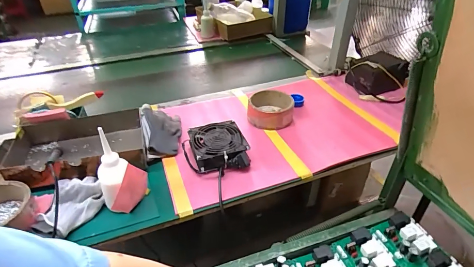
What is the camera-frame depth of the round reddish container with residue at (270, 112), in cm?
83.1
